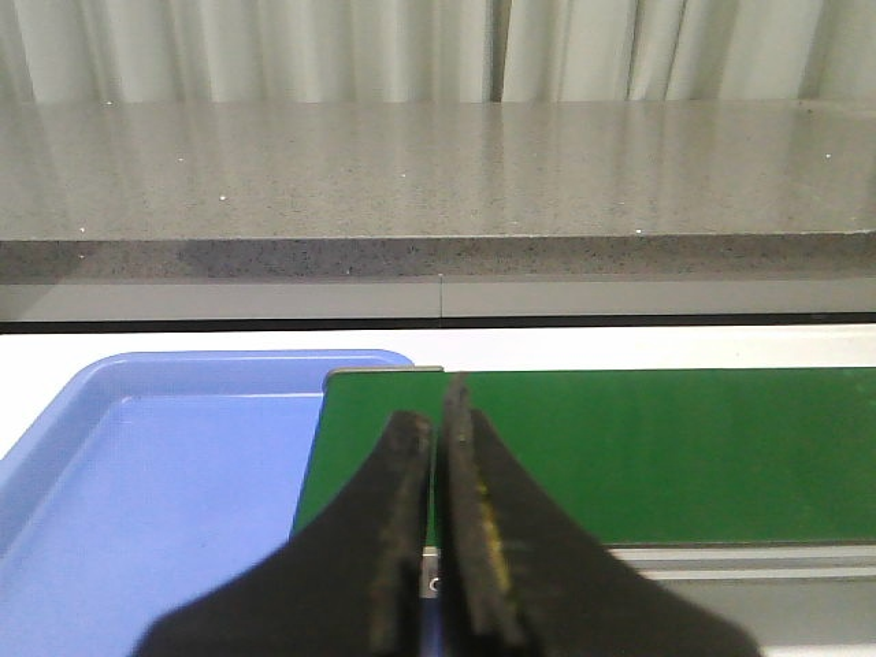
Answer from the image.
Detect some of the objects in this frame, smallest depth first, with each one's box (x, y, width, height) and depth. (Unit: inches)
- green rectangular board: [296, 368, 580, 178]; 14.6 in
- blue plastic tray: [0, 350, 411, 307]; 17.9 in

